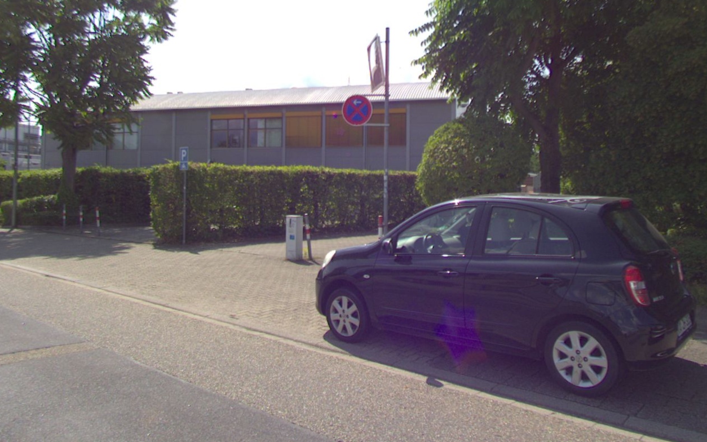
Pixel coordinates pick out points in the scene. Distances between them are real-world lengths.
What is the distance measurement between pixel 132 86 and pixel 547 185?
18.0m

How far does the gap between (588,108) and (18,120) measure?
65.1 feet

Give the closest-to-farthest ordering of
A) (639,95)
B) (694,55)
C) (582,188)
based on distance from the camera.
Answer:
1. (694,55)
2. (639,95)
3. (582,188)

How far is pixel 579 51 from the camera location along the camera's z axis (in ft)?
35.8

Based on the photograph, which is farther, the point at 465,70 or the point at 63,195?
the point at 63,195

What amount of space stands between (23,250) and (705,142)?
17.8 m

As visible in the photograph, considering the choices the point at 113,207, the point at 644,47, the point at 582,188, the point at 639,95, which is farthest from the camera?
the point at 113,207

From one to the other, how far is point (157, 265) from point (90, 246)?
20.4 ft

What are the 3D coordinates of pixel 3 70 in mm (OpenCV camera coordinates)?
(-12725, -5331, 20015)

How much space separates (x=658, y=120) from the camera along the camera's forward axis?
930 centimetres

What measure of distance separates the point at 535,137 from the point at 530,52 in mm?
2162

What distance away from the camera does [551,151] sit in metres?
12.1

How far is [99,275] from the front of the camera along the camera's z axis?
456 inches

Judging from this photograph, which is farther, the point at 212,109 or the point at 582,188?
the point at 212,109

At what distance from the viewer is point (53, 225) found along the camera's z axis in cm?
2183

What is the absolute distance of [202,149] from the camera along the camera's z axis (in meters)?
38.2

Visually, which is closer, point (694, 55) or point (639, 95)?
point (694, 55)

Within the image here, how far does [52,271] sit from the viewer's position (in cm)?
1242

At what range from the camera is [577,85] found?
38.3ft

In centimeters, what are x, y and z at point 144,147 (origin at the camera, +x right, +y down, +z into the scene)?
(-1478, -505, 3938)

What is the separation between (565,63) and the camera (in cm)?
1272

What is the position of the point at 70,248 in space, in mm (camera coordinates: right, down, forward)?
(-8741, 807, 17467)

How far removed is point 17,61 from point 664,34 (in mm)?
20495
